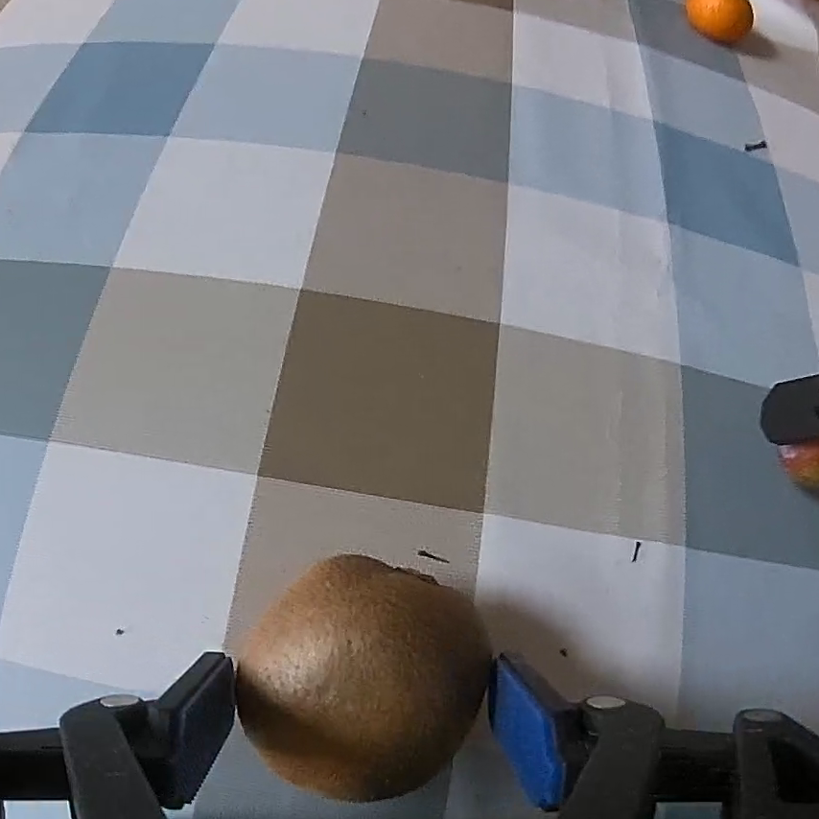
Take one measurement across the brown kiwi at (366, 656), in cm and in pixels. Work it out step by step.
Real size ≈ 4.9 cm
Endpoints: (319, 792), (398, 569)
Size in the image = √((398 − 319)² + (792 − 569)²) = 237 px
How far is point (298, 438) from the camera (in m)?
0.206
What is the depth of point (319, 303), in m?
0.221
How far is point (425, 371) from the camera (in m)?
0.216
